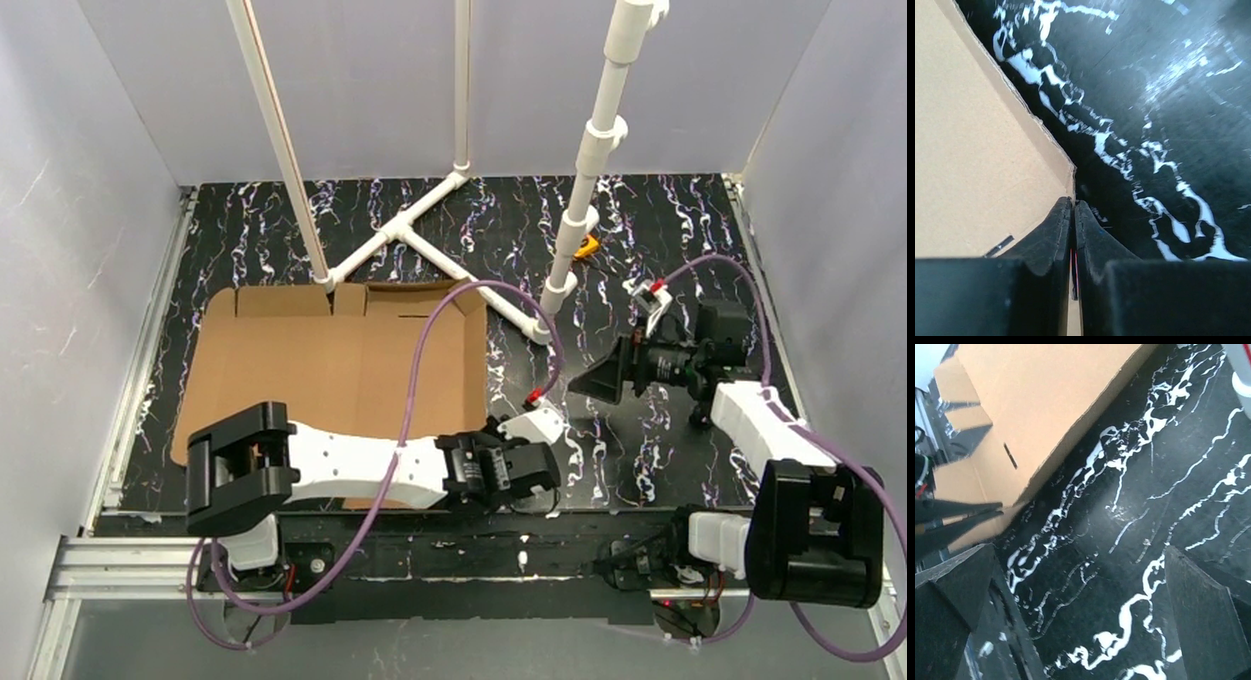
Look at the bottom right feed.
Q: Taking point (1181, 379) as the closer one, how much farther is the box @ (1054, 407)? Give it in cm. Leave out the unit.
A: 10.0
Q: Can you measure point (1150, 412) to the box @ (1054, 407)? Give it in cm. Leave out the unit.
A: 13.5
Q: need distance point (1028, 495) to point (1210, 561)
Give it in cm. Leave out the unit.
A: 20.7
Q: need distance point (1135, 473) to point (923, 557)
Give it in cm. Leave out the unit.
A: 19.0
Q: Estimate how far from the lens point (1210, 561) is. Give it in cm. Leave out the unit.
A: 21.8
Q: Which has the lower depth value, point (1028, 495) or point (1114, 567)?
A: point (1114, 567)
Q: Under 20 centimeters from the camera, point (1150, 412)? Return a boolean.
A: false
